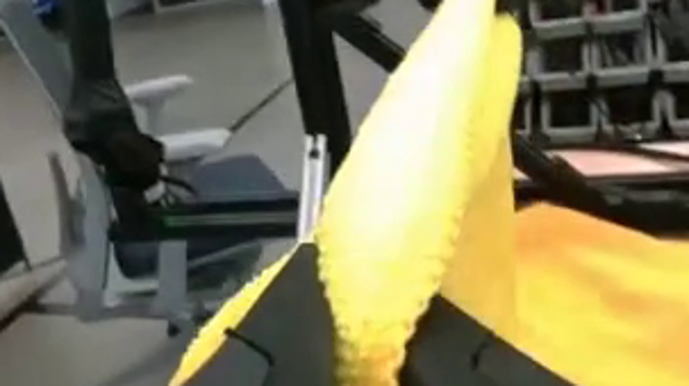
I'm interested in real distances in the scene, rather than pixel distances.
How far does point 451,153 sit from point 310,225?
565 millimetres

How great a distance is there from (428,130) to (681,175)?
2.051 feet

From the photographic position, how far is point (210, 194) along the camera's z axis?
80.7 cm

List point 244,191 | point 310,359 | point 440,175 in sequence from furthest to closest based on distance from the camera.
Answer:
point 244,191 > point 440,175 > point 310,359

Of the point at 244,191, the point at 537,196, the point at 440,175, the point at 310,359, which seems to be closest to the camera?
the point at 310,359

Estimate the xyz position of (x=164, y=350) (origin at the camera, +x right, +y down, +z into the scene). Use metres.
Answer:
(-0.516, 0.449, 2.080)

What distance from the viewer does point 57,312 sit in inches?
94.93

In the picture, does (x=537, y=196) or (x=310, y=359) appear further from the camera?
(x=537, y=196)

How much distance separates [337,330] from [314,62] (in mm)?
587

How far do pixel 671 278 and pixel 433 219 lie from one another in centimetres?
48.8

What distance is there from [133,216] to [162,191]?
0.139ft

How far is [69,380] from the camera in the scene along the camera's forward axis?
202.9 cm

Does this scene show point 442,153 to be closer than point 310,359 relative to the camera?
No

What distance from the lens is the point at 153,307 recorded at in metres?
1.521

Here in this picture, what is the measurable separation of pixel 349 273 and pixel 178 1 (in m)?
4.974

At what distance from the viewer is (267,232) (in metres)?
0.749

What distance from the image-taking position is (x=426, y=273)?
3.50 inches

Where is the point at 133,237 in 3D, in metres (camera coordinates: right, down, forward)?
(-0.235, 0.049, 0.796)

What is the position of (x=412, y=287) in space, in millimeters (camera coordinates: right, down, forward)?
(7, 11, 86)

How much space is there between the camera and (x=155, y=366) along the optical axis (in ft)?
6.619

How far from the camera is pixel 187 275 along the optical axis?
1534 millimetres

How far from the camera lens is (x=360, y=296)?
0.087m
